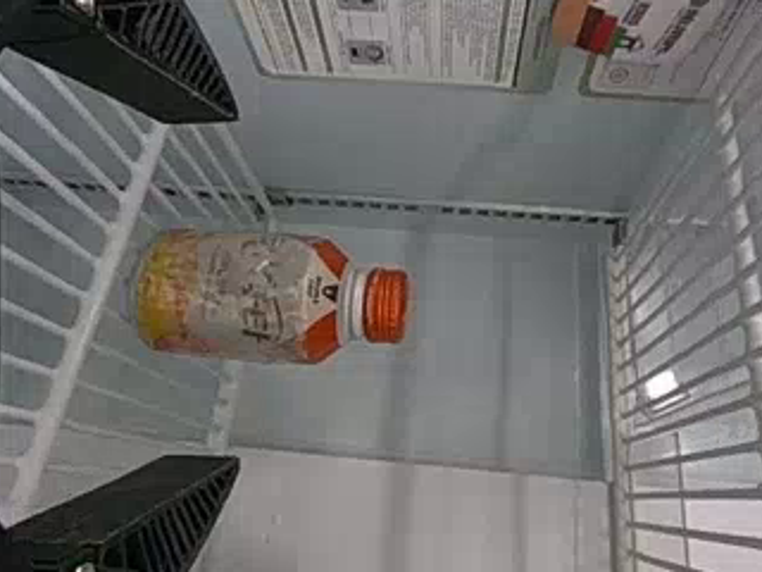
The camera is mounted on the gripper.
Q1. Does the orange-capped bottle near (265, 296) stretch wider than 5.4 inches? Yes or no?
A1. No.

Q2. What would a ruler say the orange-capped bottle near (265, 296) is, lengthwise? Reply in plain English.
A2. The actual length of the orange-capped bottle near (265, 296) is close to 12.6 centimeters.

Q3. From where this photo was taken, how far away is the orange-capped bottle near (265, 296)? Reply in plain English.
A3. The camera sees the orange-capped bottle near (265, 296) at a depth of 23.7 centimeters.

